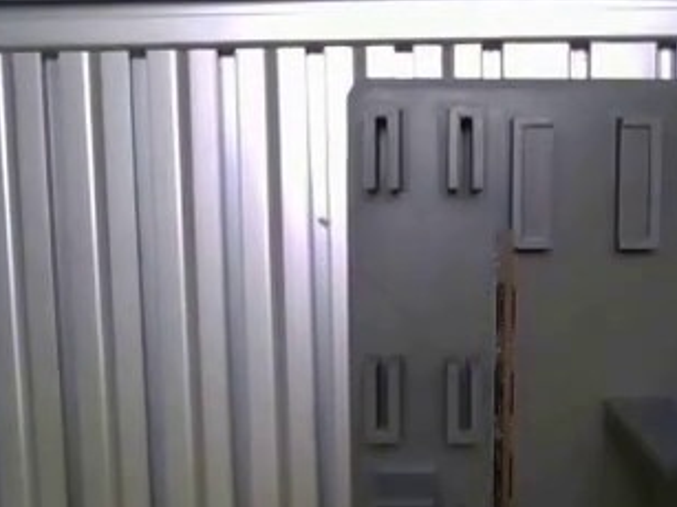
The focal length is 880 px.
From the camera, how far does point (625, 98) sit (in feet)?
1.24

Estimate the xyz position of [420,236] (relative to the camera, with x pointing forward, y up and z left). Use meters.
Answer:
(0.390, 0.007, -0.037)

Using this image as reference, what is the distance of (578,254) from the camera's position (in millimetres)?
383

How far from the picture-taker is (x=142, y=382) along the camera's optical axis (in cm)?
41.3

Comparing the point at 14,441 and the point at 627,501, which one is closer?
the point at 627,501

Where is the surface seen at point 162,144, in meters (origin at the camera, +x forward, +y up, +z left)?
(0.409, 0.049, 0.079)

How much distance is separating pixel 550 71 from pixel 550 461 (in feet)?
0.58

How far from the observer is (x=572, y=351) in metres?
0.39

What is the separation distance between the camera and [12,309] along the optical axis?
41.9 centimetres

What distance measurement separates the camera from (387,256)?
15.44 inches

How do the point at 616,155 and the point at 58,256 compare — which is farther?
the point at 58,256

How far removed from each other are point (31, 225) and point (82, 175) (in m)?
0.03

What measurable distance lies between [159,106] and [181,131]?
14 millimetres

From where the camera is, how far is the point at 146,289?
0.41 meters

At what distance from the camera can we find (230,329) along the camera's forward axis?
0.41 meters

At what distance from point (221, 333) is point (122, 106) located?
0.11 metres

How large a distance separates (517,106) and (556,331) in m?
0.10

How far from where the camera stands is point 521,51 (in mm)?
390

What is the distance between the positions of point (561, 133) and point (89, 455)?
263 mm

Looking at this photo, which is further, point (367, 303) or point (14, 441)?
point (14, 441)

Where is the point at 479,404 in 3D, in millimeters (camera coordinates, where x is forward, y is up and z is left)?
(369, -65, -61)
